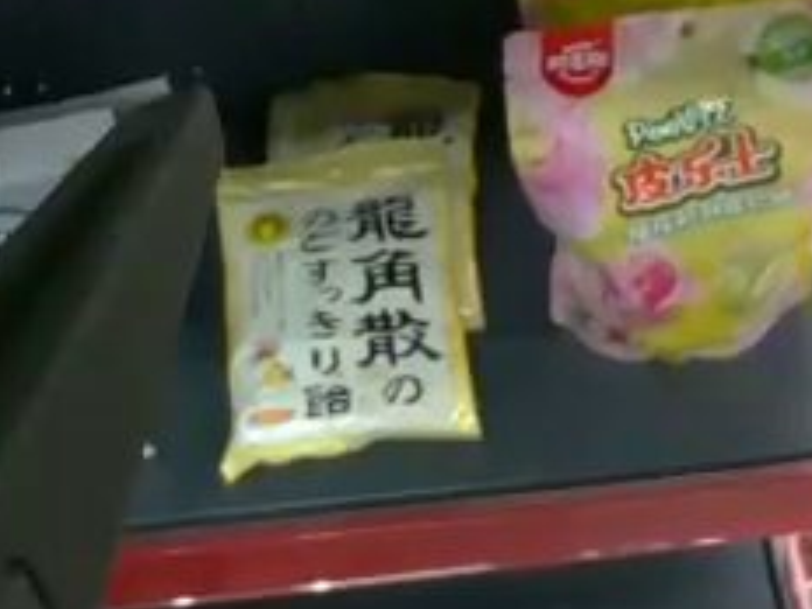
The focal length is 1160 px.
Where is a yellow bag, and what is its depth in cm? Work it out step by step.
Position in the image: (348, 351)
Edge pixels: (226, 319), (456, 298)
Span in pixels = sqrt((456 - 226)^2 + (319 - 298)^2) = 231 px
Physical span: about 12.2 cm
Distance from the camera = focal length * physical span / span in pixels = 1160 * 12.2 / 231 = 61.3 cm
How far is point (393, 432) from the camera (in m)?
0.59
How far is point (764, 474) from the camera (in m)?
0.59
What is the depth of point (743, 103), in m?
0.53
